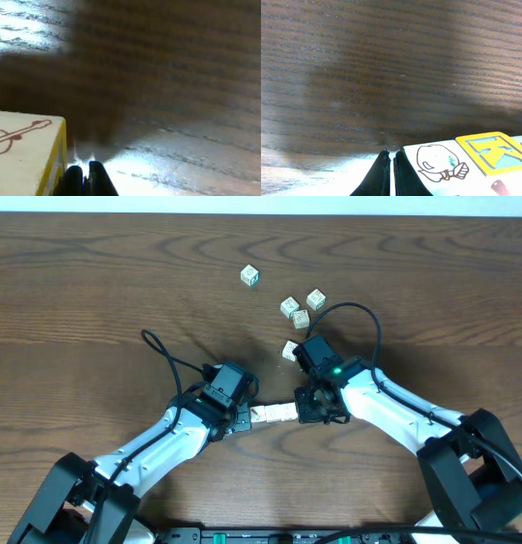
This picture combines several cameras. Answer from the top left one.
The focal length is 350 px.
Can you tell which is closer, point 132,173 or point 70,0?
point 70,0

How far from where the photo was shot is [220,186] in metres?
0.108

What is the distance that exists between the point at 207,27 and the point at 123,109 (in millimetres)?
30

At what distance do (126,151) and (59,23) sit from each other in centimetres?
4.1

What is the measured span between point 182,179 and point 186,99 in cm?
2.5

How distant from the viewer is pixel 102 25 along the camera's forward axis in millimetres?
87

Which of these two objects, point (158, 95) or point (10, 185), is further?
point (158, 95)

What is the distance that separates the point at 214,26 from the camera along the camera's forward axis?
8.7cm

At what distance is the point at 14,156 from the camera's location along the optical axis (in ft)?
0.258

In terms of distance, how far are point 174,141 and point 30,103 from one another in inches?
1.63

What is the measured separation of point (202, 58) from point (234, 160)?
32 mm

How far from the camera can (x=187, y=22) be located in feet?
0.284

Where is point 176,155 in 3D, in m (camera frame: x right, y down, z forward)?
(0.012, 0.016, 0.103)

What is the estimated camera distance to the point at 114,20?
0.086 metres

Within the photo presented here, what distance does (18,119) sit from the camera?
0.090 m

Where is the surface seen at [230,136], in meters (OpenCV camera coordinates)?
(0.026, 0.010, 0.100)

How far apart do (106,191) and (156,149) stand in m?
0.027

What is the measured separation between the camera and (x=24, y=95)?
0.095 metres

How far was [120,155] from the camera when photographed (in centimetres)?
10.4

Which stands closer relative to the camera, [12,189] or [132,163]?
[12,189]

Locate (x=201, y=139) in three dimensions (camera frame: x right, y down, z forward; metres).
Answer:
(0.019, 0.011, 0.101)
